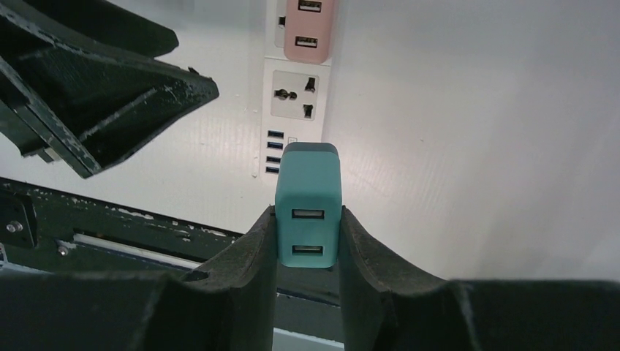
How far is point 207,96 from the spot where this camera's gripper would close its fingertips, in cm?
9.7

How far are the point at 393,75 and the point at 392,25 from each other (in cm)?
3.6

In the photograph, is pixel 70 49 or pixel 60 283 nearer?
pixel 60 283

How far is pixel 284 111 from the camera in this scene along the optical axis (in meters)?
0.24

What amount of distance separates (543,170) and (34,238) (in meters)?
0.53

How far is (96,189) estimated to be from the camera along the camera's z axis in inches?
12.93

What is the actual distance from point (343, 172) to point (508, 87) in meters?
0.15

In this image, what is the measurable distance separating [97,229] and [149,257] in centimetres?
6.4

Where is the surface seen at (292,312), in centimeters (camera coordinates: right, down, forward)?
(-2.4, 15.8, 36.3)

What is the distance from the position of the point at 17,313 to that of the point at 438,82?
264 millimetres

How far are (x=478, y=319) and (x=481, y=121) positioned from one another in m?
0.26

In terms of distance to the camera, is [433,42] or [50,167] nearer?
[433,42]

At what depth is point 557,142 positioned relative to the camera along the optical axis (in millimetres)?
254

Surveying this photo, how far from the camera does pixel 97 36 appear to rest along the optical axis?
0.654 feet

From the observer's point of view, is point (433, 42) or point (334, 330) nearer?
point (433, 42)

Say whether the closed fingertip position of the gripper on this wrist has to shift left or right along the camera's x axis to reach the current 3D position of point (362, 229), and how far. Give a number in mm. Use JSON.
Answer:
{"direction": "right", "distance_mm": 19}

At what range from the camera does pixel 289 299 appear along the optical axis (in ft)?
1.17

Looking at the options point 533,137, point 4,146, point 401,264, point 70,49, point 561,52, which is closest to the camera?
point 401,264

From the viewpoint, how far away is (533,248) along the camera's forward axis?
0.30 meters

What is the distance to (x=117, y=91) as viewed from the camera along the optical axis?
6.08 inches

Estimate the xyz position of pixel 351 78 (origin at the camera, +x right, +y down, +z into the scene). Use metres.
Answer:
(0.031, -0.078, 0.252)

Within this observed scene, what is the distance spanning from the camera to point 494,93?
0.24 meters

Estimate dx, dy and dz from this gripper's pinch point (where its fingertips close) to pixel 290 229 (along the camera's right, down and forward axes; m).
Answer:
(-0.007, 0.004, -0.026)

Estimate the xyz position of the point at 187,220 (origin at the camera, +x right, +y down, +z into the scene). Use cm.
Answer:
(-13.2, 4.7, 33.1)

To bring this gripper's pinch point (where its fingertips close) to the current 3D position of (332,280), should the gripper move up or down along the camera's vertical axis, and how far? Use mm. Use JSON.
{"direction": "down", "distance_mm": 96}

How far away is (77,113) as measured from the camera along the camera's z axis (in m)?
0.15

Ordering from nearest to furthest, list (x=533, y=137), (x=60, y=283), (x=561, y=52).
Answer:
(x=60, y=283)
(x=561, y=52)
(x=533, y=137)
